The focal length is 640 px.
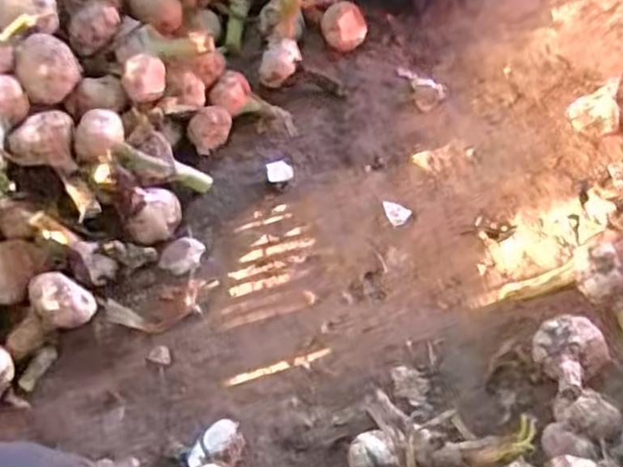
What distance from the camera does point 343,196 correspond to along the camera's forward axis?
62.8cm

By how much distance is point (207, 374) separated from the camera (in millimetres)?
527

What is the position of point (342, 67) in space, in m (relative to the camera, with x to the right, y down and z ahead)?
(0.036, -0.193, 0.728)

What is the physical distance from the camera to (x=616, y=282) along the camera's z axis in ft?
1.692

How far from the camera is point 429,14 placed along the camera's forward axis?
784 millimetres

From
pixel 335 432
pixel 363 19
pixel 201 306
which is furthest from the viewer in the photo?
pixel 363 19

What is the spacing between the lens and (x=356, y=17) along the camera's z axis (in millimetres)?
746

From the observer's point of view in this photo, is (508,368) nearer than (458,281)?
Yes

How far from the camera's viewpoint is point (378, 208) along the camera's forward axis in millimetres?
619

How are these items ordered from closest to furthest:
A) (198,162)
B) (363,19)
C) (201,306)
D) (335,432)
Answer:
(335,432) → (201,306) → (198,162) → (363,19)

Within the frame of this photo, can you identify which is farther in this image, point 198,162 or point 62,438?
point 198,162

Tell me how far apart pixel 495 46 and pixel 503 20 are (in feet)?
0.163

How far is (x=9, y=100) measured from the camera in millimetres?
543

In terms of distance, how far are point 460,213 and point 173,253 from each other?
10.92 inches

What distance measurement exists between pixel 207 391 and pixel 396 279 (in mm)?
190

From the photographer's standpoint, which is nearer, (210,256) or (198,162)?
(210,256)

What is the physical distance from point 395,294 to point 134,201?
249 millimetres

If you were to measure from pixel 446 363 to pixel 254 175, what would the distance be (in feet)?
0.863

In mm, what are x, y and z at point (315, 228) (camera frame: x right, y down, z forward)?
(4, -5, 608)

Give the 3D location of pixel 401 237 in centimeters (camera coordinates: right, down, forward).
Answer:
(8.5, 0.4, 60.1)

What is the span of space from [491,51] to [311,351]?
0.433 m

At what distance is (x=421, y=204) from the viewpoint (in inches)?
24.65

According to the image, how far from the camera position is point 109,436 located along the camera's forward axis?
501 millimetres
